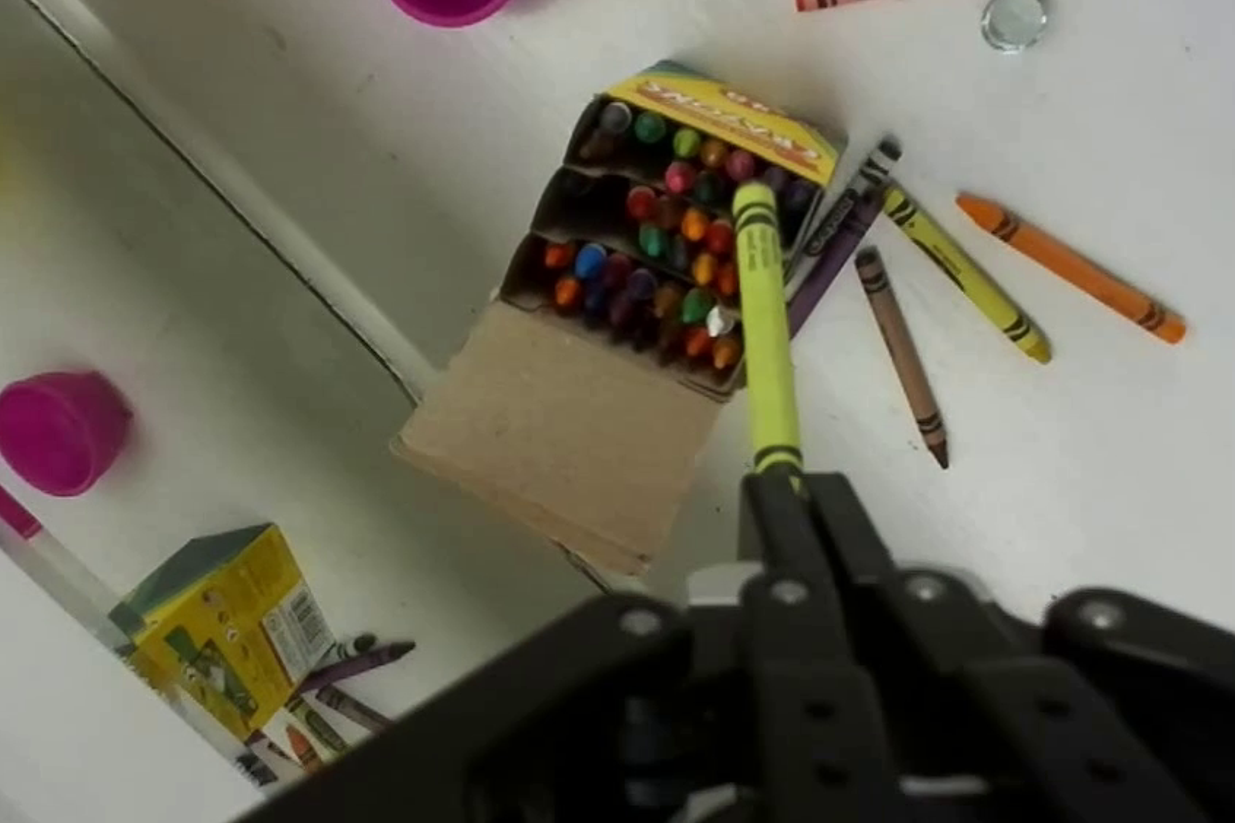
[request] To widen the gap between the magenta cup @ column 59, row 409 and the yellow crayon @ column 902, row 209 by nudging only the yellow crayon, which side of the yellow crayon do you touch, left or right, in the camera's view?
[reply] left
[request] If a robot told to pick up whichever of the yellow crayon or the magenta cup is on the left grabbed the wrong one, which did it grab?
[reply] the yellow crayon
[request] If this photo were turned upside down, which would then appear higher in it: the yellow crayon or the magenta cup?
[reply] the magenta cup
